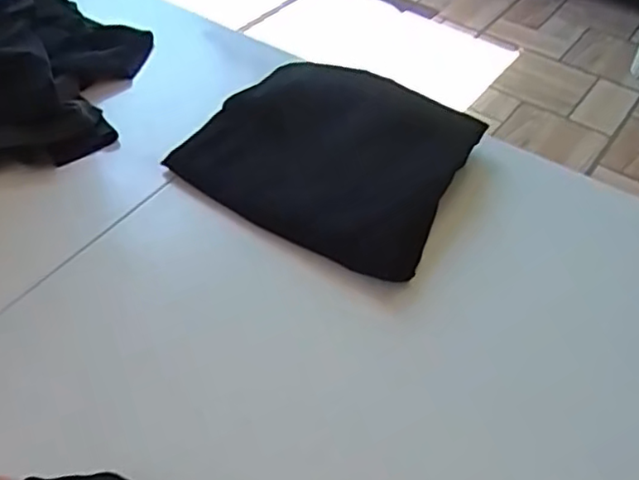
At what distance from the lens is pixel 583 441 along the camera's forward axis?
1.819ft

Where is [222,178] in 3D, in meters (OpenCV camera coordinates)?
(-0.108, -0.068, 0.717)

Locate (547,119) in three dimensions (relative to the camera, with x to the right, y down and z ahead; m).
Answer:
(0.730, -0.385, 2.074)

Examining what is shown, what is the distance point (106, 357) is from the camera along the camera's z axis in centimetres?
61.1

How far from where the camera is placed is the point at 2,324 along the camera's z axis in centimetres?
60.4

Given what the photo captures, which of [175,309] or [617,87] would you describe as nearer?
[175,309]

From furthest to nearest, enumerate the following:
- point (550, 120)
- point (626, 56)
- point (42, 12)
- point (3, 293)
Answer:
point (626, 56) > point (550, 120) > point (42, 12) > point (3, 293)

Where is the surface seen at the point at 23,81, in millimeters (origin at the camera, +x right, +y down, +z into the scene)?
(-353, -189, 773)

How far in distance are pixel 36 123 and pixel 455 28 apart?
6.879ft

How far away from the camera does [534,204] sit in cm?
67.7

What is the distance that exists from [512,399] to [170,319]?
0.330 m

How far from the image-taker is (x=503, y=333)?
0.610m

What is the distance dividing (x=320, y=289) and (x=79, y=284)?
0.786 feet

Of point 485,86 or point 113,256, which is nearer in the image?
point 113,256

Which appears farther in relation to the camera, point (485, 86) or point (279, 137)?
point (485, 86)

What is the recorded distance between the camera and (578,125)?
6.772 ft

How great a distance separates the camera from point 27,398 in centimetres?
58.5

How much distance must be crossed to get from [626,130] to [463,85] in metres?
0.538

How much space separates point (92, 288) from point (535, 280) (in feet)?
1.428

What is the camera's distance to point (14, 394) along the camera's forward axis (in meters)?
0.582

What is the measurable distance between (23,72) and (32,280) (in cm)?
28.0

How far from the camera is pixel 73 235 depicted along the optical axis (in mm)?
674

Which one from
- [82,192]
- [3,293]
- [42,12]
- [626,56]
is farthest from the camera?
[626,56]
